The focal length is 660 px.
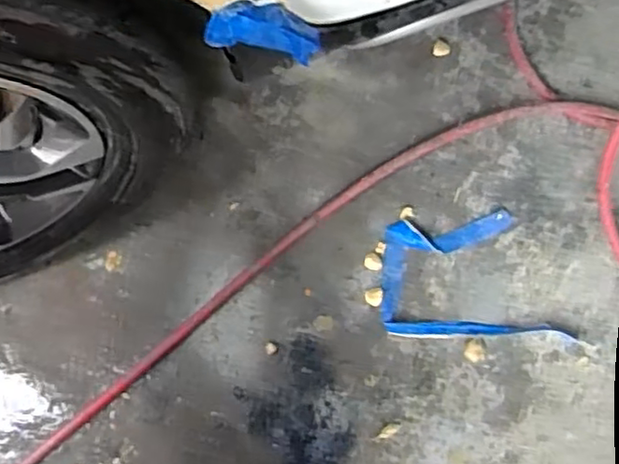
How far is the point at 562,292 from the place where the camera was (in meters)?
0.857

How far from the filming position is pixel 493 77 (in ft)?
3.027

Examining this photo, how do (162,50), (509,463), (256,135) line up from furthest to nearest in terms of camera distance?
(256,135) > (509,463) > (162,50)

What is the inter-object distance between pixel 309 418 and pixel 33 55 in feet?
1.808

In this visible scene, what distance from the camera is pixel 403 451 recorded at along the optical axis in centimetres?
81.8

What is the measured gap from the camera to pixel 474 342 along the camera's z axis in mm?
844

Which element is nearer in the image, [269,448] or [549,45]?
[269,448]

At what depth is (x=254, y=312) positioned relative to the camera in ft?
2.815

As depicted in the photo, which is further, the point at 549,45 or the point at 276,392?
the point at 549,45

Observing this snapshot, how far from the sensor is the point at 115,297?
86.6cm

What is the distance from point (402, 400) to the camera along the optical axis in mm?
831

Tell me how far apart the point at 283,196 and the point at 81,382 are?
1.157ft

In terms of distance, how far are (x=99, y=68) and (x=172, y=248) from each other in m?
0.410

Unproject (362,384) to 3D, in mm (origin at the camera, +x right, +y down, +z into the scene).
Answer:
(67, 193, 837)

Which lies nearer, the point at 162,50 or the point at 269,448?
the point at 162,50

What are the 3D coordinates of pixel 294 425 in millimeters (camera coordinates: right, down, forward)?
(-19, 242, 830)

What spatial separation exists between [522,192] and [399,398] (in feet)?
1.041

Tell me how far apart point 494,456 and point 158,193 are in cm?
54.8

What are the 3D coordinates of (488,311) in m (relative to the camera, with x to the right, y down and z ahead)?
(0.231, 0.102, 0.854)

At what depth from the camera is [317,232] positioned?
875 millimetres

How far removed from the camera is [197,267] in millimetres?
871

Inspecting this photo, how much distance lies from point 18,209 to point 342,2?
1.465 ft

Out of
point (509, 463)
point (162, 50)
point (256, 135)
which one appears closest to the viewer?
point (162, 50)
